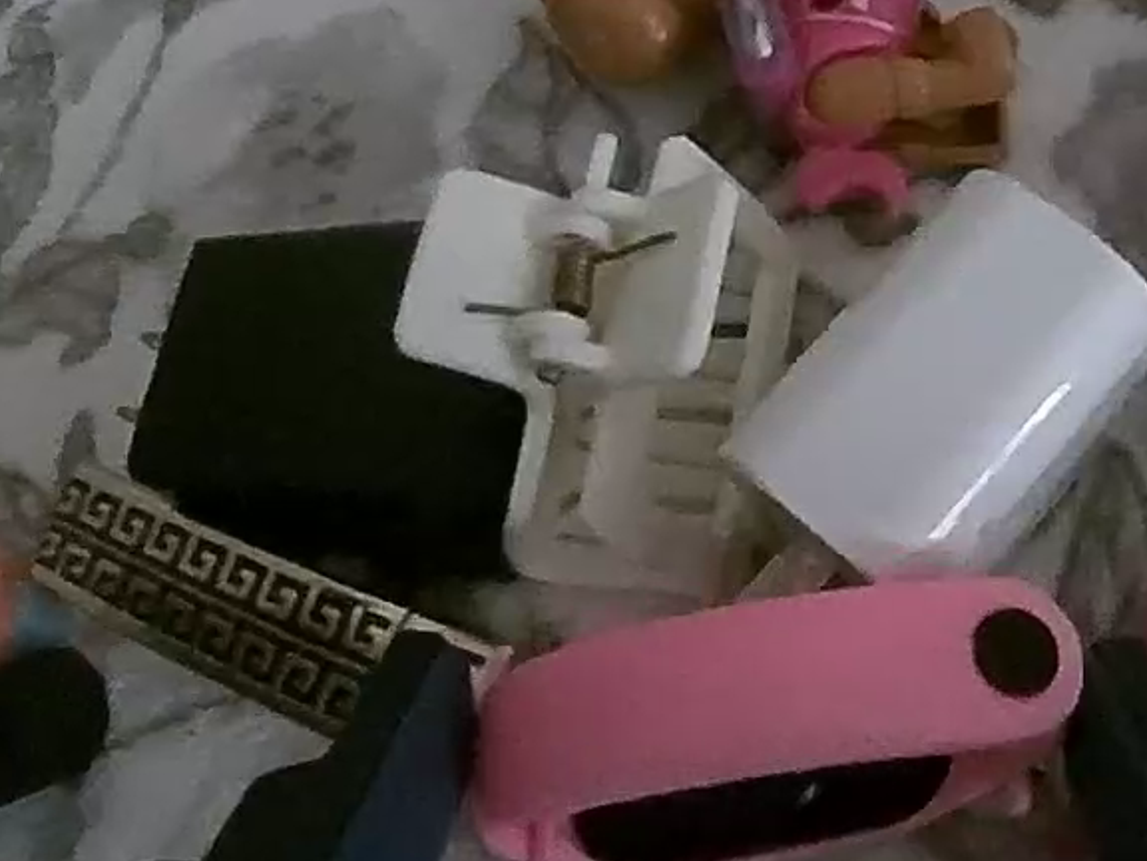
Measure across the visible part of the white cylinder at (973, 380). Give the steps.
Actual size ≈ 4.2 cm
Edges: (825, 545), (1101, 238)
Size in pixels = sqrt((1101 - 825)^2 + (545 - 238)^2) = 413 px
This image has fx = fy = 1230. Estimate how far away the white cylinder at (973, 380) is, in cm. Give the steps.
Depth = focal length * actual size / size in pixels = 1230 * 4.2 / 413 = 12.5 cm
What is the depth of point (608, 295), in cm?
13.0
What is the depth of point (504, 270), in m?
0.131
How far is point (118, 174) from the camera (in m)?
0.209
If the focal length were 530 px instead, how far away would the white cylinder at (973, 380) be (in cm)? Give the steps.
Depth = focal length * actual size / size in pixels = 530 * 4.2 / 413 = 5.4 cm
